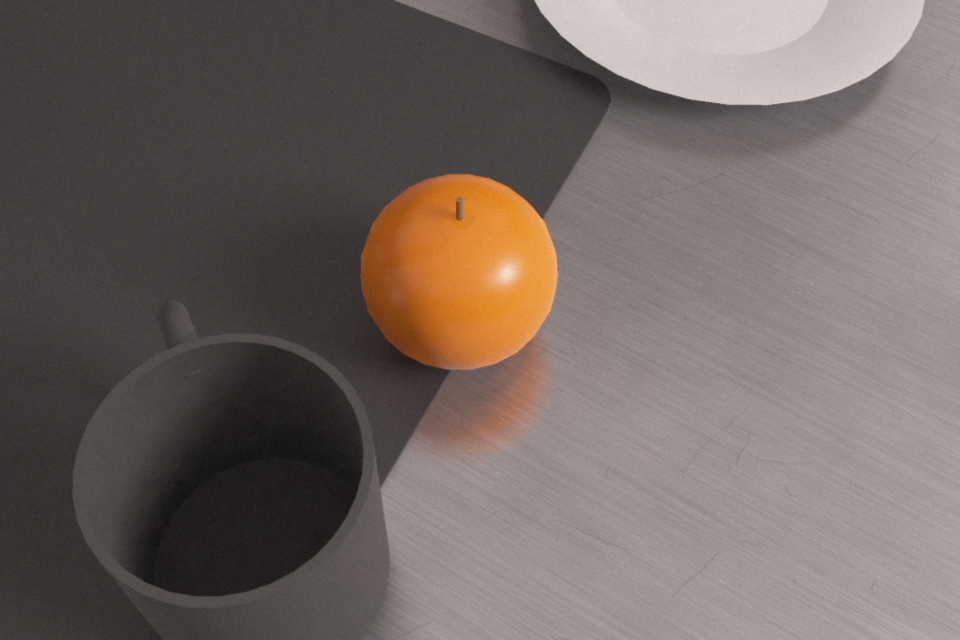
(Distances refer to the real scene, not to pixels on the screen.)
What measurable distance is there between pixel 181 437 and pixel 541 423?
5.24 inches

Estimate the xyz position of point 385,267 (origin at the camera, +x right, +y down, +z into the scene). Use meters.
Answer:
(-0.033, -0.018, 0.382)

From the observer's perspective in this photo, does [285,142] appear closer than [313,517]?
No

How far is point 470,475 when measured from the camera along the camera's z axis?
40.3cm

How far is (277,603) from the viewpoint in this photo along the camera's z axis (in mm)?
295

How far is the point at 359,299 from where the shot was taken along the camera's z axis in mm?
440

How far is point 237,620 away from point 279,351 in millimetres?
79

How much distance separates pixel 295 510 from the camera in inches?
15.28

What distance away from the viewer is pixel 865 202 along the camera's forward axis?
0.474 meters

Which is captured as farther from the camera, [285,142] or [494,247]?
[285,142]

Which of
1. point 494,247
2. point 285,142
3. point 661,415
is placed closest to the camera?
point 494,247

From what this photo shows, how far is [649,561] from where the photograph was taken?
387 millimetres

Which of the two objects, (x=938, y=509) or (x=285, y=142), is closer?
(x=938, y=509)

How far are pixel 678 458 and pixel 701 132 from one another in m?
0.162

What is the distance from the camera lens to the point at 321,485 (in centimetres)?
39.3

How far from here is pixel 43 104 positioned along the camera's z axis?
0.492 m

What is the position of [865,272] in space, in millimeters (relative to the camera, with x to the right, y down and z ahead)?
(160, -20, 454)

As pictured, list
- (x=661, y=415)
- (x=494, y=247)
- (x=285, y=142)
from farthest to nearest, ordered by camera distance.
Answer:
1. (x=285, y=142)
2. (x=661, y=415)
3. (x=494, y=247)

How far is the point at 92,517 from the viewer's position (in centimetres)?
30.4

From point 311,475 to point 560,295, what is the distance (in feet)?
0.410

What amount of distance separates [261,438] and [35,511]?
86mm

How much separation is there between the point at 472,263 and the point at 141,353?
143mm

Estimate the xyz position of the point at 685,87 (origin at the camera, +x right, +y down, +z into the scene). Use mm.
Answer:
(91, -103, 484)
